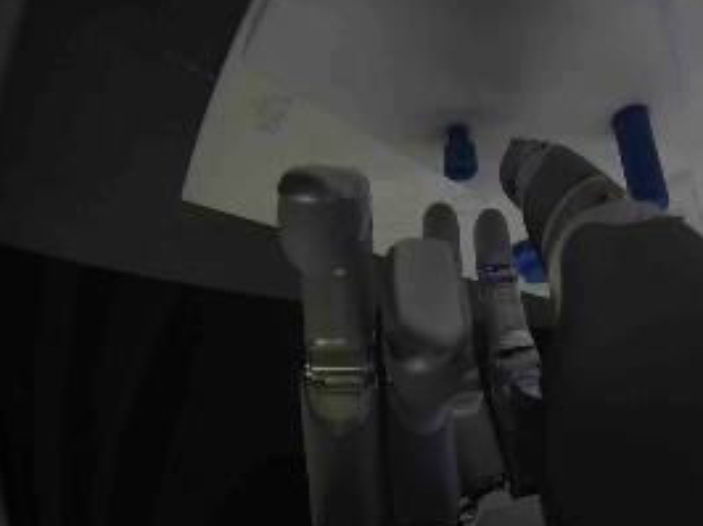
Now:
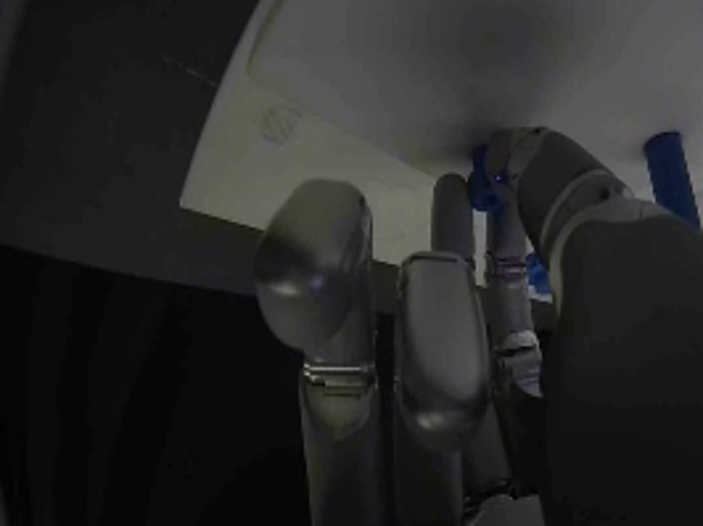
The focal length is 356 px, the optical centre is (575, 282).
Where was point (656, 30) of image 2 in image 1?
[610, 4]
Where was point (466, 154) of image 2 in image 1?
[444, 135]
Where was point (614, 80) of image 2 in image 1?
[576, 55]
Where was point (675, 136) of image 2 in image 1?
[641, 109]
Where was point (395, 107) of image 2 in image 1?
[376, 89]
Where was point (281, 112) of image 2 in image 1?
[275, 102]
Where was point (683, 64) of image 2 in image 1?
[641, 37]
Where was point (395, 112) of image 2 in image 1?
[376, 94]
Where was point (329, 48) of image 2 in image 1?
[315, 36]
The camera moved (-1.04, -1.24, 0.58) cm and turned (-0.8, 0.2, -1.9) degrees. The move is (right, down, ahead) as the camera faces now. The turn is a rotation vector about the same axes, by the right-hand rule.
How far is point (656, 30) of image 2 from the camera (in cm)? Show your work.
Match in image 1: (610, 4)
Lens distortion: too large to triangulate
Depth ≈ 9.1 cm
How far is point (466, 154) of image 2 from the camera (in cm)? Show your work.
Match in image 1: (444, 135)
Lens distortion: too large to triangulate
Depth ≈ 12.4 cm
